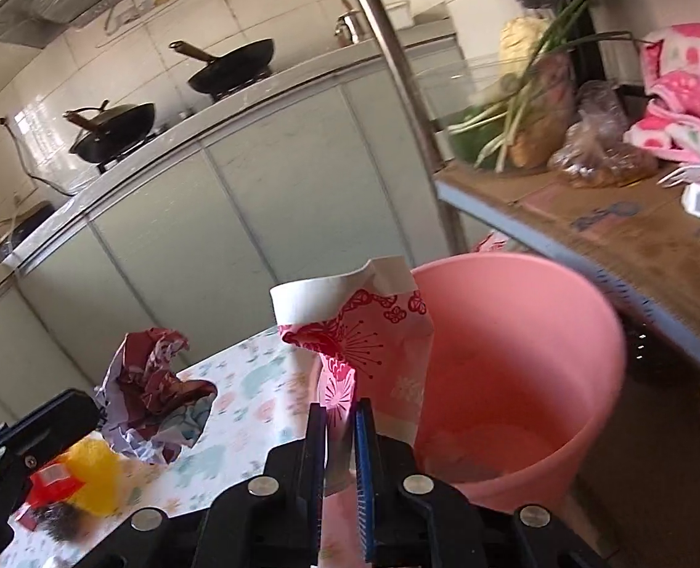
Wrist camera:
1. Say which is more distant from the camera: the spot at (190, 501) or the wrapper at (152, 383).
the spot at (190, 501)
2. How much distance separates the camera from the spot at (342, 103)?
36.7 inches
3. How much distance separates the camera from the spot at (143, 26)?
43.5 inches
